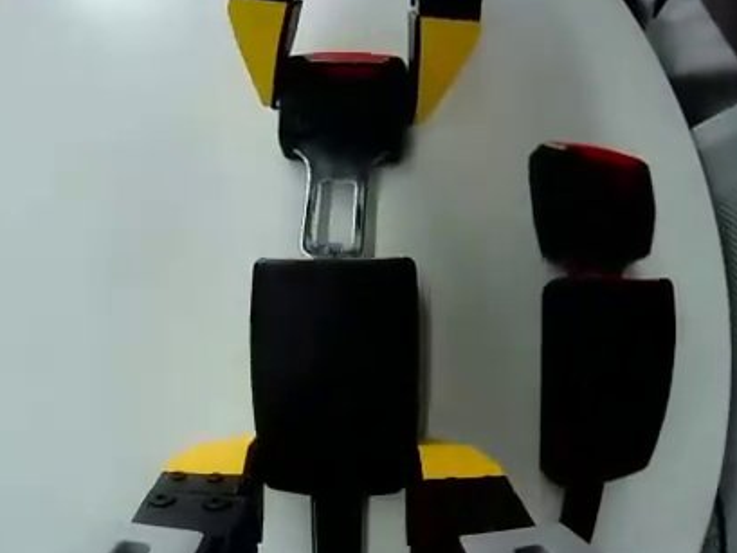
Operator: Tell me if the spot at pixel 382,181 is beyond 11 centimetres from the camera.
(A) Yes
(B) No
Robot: (A) Yes
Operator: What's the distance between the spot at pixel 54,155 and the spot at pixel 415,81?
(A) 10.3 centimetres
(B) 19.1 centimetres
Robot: (B) 19.1 centimetres
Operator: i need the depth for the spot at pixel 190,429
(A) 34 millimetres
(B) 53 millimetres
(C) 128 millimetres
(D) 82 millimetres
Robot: (C) 128 millimetres
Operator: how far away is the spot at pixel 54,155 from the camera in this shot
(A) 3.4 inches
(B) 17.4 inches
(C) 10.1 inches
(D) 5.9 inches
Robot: (D) 5.9 inches
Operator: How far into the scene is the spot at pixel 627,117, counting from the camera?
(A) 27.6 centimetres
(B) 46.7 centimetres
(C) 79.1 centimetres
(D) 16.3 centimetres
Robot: (D) 16.3 centimetres
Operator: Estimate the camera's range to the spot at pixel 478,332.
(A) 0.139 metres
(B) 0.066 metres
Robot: (A) 0.139 metres
